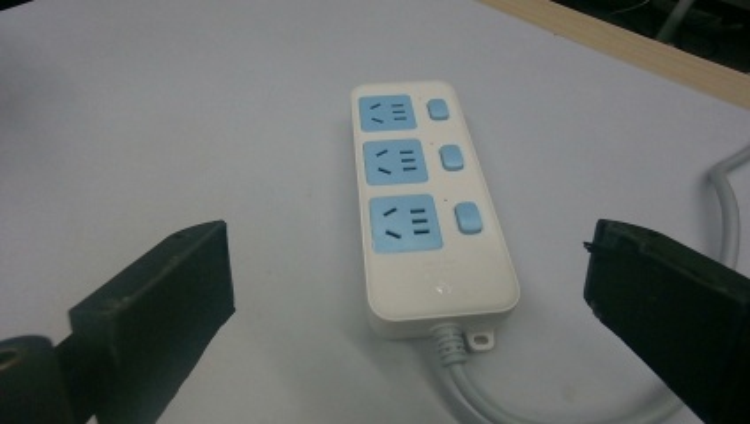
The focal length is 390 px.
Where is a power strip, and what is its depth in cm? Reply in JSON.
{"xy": [439, 267], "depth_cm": 18.1}
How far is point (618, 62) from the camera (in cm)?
32.6
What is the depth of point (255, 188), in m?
0.246
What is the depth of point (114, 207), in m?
0.237
